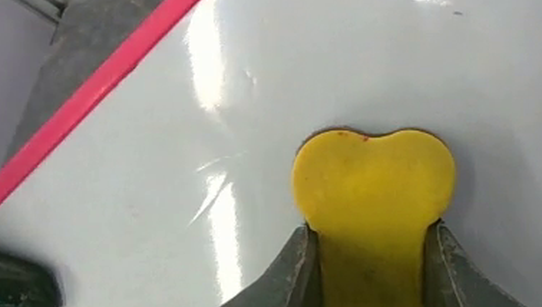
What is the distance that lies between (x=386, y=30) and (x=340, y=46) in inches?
0.46

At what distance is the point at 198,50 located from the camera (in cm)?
15.7

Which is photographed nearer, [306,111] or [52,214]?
[306,111]

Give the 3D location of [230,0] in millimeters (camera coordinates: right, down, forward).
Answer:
(-9, -36, 153)

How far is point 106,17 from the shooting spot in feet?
2.305

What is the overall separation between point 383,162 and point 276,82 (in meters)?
0.036

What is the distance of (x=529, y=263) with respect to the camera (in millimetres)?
151

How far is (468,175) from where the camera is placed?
14.9cm

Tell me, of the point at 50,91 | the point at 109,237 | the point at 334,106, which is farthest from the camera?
the point at 50,91

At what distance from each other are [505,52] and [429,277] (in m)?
0.059

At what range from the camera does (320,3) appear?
149 millimetres

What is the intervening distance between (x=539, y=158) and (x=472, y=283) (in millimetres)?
58

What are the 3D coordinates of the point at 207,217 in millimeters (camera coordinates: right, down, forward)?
(-15, 17, 165)

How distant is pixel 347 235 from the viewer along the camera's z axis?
0.456 feet

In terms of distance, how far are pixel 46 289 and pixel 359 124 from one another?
0.095 metres

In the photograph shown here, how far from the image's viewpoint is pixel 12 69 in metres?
0.793

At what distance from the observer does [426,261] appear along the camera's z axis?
0.129 metres

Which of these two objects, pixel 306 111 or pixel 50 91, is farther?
pixel 50 91

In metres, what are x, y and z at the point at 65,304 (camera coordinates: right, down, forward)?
(-0.055, 0.042, 0.181)

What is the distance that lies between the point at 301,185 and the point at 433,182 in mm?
29

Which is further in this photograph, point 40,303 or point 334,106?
point 40,303

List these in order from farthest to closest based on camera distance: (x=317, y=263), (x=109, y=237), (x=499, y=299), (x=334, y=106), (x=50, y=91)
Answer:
(x=50, y=91) > (x=109, y=237) > (x=334, y=106) > (x=317, y=263) > (x=499, y=299)

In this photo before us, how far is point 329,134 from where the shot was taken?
0.449 feet
